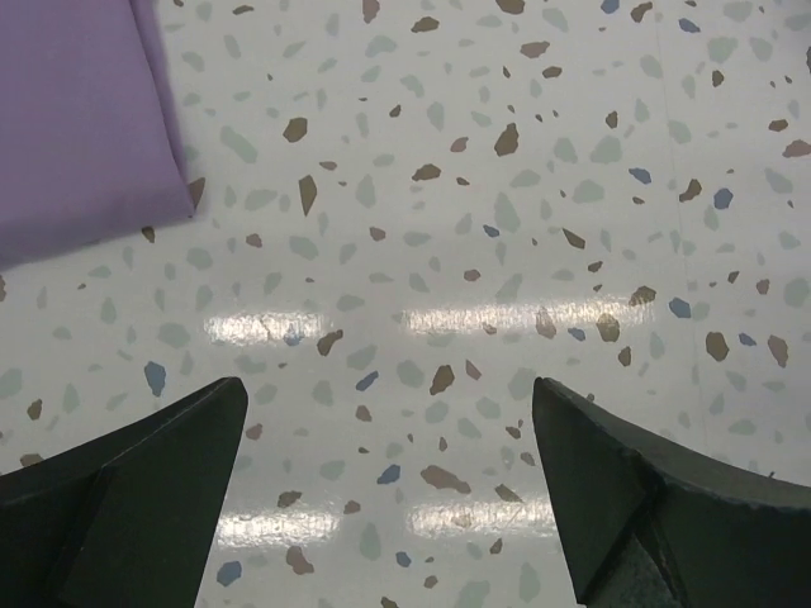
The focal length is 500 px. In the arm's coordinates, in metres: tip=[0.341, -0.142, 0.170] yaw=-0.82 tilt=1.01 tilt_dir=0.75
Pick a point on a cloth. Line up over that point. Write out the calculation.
Cloth: at (91, 151)
Going straight down, the gripper lands at: (396, 390)
Gap right in the image ≈ -0.201 m
Gap up in the image ≈ 0.153 m
Image right, in the arm's axes = (cos(yaw), sin(yaw)) = (cos(-0.82), sin(-0.82)) = (0.682, -0.731)
Image up, in the arm's axes = (-sin(yaw), cos(yaw)) = (0.731, 0.682)
Move = gap right · image right + gap up · image up = -0.201 · (0.682, -0.731) + 0.153 · (0.731, 0.682) = (-0.025, 0.251) m
New position = tip + move = (0.341, -0.142) + (-0.025, 0.251) = (0.316, 0.109) m
Length of the move = √((-0.025)² + 0.251²) = 0.252 m
Lined up already (within 0.02 m)? 0.252 ≥ 0.02, so no
